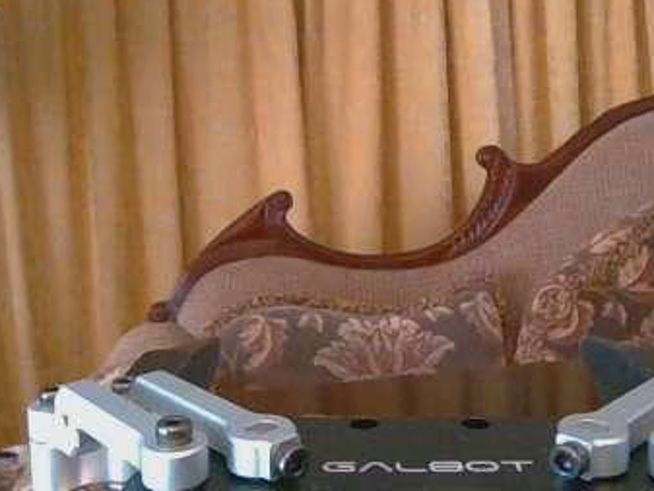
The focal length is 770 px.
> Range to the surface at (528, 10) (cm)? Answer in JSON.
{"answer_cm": 246.6}
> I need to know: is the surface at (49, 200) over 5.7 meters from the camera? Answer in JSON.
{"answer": false}
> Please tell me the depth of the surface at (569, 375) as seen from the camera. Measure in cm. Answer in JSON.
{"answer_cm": 76.4}
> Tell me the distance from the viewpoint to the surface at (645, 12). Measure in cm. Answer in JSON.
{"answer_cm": 249.5}
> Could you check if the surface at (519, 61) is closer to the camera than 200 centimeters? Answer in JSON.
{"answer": false}
